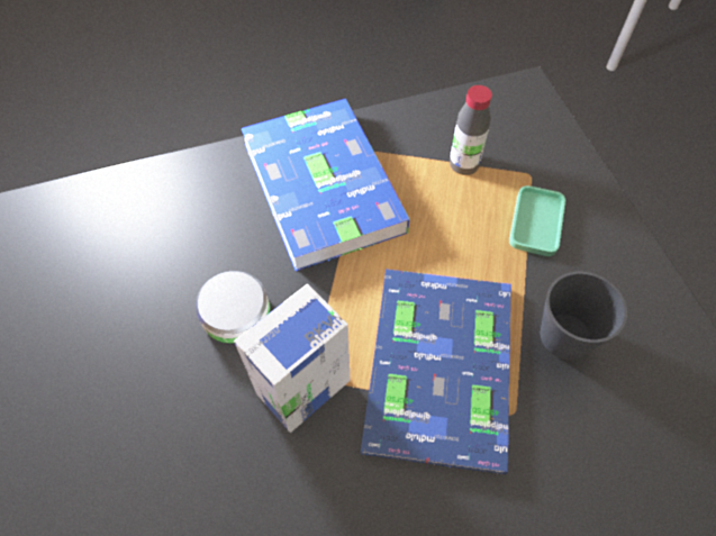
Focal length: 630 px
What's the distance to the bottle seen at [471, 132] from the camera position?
0.808 m

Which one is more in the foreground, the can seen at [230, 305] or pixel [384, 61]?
the can seen at [230, 305]

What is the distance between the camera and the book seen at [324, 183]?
0.835 m

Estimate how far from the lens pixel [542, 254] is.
0.813 m

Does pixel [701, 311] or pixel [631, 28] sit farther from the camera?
pixel [631, 28]

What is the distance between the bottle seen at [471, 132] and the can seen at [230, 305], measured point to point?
0.376 m

